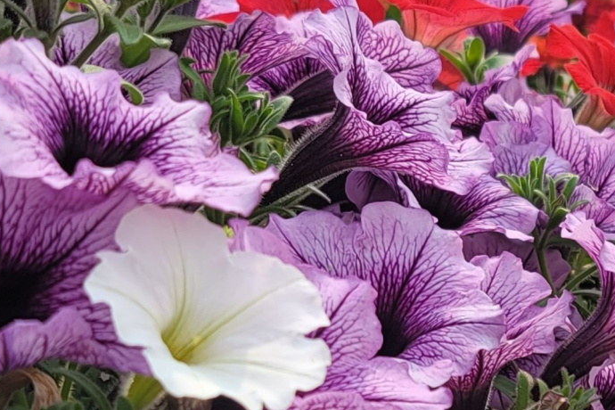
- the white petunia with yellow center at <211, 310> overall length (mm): 60
